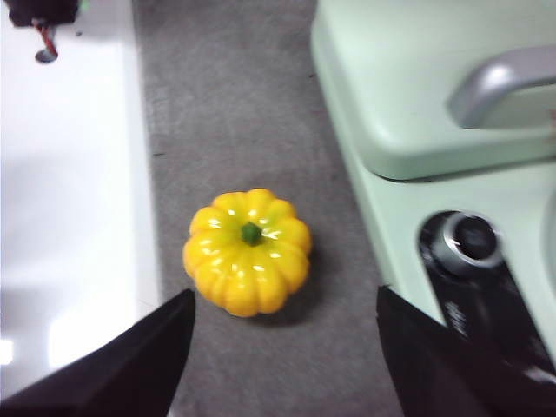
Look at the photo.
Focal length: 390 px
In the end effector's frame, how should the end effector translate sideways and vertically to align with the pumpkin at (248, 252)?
Left by 2.2 cm / down by 3.8 cm
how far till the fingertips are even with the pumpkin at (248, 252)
Roughly 10.5 cm
